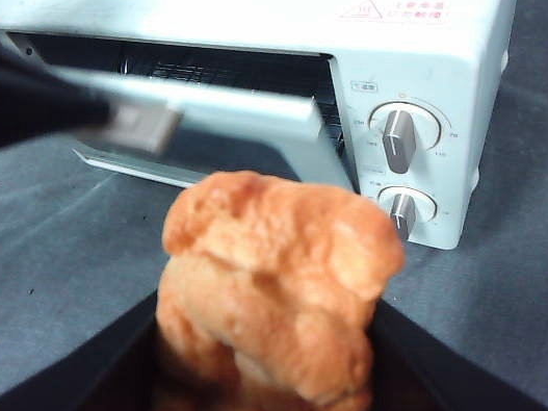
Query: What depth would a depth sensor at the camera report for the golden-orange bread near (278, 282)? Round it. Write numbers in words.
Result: ten centimetres
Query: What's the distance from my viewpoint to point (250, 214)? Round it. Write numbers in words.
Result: ten centimetres
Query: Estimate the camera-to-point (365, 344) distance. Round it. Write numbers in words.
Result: ten centimetres
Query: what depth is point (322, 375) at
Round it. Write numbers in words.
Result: nine centimetres
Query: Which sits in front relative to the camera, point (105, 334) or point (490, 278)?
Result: point (105, 334)
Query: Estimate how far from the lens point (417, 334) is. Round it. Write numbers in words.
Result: ten centimetres
